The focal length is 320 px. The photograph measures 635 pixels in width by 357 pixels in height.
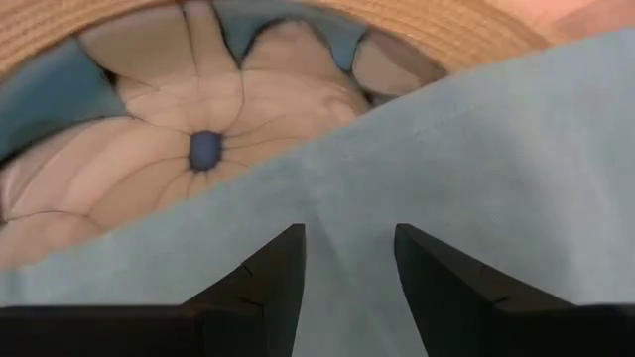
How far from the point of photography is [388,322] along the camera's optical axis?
11.2 centimetres

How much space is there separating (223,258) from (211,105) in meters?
0.057

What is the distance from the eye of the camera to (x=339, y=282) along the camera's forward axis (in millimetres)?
114

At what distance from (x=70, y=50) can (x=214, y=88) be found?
0.049 m

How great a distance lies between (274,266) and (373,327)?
0.058 metres

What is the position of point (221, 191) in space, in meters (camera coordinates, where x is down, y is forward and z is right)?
(0.004, 0.119, -0.036)

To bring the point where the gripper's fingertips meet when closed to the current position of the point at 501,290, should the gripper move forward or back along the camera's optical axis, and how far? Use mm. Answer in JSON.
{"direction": "back", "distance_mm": 47}

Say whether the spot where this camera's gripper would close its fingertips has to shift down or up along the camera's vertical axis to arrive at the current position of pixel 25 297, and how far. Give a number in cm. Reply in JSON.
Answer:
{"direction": "down", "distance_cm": 2.1}

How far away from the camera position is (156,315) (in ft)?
0.111

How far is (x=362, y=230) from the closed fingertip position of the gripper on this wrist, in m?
0.008

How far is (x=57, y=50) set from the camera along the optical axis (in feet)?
0.357

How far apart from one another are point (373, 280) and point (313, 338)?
0.029 meters

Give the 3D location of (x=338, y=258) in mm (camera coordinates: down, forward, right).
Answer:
(27, 115, 7)

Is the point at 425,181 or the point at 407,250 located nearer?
the point at 407,250

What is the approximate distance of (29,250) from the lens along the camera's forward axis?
114mm

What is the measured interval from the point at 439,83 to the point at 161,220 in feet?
0.375

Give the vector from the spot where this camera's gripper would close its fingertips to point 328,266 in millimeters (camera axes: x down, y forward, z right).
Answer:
(12, 5, -7)

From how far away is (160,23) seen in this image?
11.3 centimetres

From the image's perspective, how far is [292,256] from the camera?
3.15 inches

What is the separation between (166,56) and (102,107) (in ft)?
0.099

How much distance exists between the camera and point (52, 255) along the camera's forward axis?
0.368ft

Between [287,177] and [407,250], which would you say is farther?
[287,177]

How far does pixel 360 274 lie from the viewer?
0.114 meters

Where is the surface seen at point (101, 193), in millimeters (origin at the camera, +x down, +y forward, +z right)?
(5, 121, -83)

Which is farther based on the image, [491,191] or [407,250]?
[491,191]
